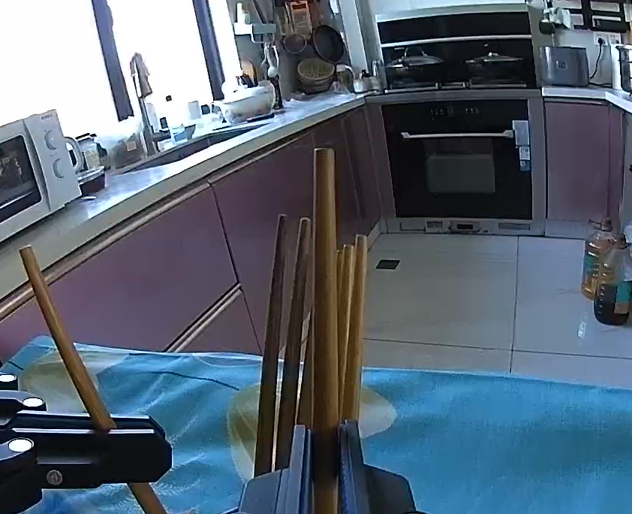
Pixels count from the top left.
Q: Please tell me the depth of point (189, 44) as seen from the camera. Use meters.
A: 2.138 meters
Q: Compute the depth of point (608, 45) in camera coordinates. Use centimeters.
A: 202.2 centimeters
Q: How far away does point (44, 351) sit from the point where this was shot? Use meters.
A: 0.504 meters
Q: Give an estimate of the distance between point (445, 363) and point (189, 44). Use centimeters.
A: 192.5 centimeters
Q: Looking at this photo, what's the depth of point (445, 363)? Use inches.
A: 58.3 inches
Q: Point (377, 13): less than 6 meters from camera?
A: yes
